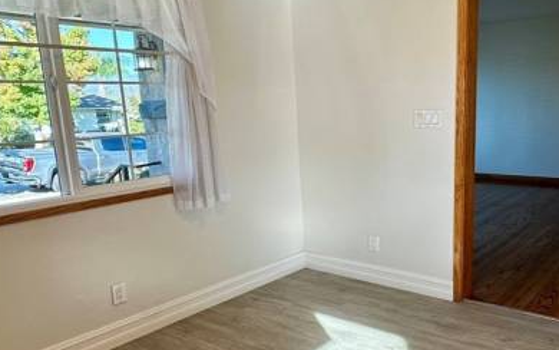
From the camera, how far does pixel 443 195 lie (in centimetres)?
302

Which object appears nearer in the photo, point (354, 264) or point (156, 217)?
point (156, 217)

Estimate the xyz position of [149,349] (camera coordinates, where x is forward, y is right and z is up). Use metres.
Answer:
(2.70, -0.72, -0.99)

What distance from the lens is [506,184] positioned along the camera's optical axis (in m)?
6.99

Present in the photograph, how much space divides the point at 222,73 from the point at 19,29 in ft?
3.91

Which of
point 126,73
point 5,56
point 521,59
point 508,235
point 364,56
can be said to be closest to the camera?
point 5,56

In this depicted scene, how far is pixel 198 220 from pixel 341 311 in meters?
1.11

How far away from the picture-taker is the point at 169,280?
2987mm

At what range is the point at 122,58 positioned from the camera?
273 cm

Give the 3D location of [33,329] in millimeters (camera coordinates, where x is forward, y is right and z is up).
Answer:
(2460, -1232, -782)

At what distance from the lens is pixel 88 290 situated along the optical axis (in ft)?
8.65

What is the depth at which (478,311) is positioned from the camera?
2.86 m

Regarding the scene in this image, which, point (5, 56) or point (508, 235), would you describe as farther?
point (508, 235)

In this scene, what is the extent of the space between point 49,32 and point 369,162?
212 cm

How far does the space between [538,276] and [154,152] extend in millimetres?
2841

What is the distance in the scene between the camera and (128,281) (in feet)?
9.17

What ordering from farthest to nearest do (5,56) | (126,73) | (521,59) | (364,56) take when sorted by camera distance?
1. (521,59)
2. (364,56)
3. (126,73)
4. (5,56)

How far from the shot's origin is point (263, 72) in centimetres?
343

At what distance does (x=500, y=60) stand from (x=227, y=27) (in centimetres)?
533

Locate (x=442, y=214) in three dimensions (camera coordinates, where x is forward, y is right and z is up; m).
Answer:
(3.05, 1.09, -0.26)

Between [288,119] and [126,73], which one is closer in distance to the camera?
[126,73]

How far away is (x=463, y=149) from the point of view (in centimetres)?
289

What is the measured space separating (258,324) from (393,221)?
1.18 meters
